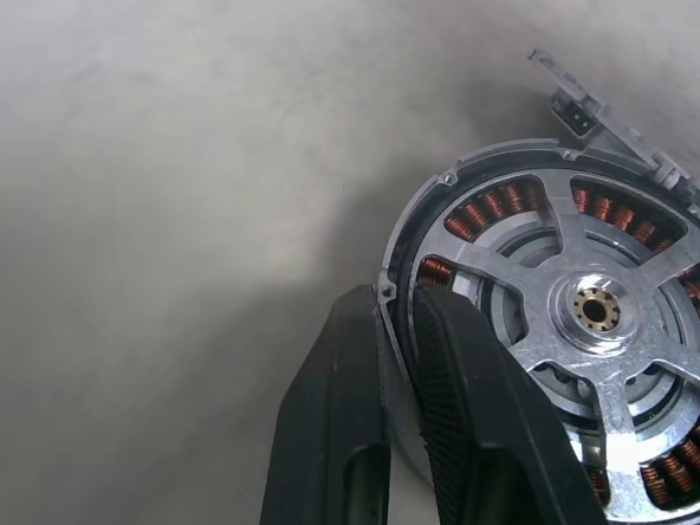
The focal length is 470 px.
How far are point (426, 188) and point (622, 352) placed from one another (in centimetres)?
5.7

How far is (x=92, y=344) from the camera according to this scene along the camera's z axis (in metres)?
0.10

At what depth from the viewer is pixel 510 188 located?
0.12 metres

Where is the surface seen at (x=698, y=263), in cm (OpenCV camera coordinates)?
(8.4, 0.0, 11.2)

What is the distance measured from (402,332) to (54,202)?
8.7 cm

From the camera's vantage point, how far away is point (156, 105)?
0.13 metres

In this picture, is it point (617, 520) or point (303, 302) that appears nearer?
point (617, 520)

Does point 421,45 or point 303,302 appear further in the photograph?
point 421,45

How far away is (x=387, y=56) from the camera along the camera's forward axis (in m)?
0.17

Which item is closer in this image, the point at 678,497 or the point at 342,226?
the point at 678,497

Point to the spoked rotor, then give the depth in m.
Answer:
(598,316), 0.102 m

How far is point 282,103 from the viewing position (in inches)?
5.67

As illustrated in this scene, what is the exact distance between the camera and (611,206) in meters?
0.12

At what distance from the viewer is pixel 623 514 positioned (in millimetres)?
85

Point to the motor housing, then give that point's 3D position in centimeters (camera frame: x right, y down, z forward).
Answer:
(556,341), at (4.3, 1.7, 9.8)

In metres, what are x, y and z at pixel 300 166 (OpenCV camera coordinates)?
(-0.014, -0.028, 0.135)

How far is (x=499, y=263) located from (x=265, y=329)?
57 millimetres

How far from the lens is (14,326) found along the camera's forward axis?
0.313 feet

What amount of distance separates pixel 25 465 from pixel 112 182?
0.07 m
